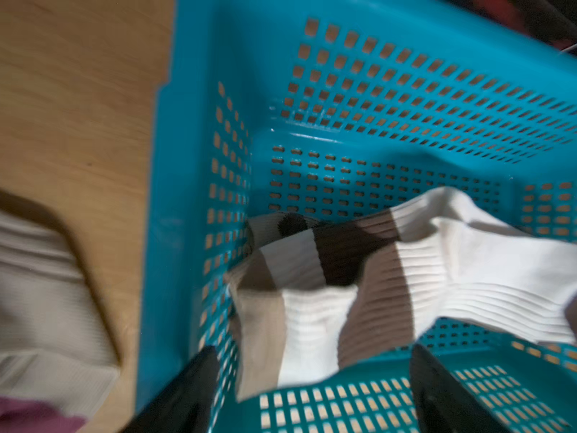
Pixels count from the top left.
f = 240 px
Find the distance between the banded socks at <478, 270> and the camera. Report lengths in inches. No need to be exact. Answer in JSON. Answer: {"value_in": 7}
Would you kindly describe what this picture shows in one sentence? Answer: A plastic basket on a wooden surface holds striped, sock-like fabric, with more folded cloth lying to its left and dark gripper tips at the bottom edge.
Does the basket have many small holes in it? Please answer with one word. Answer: Yes
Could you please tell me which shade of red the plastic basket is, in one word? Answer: Teal
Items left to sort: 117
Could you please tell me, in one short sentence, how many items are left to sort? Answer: There are 117 items left to sort.
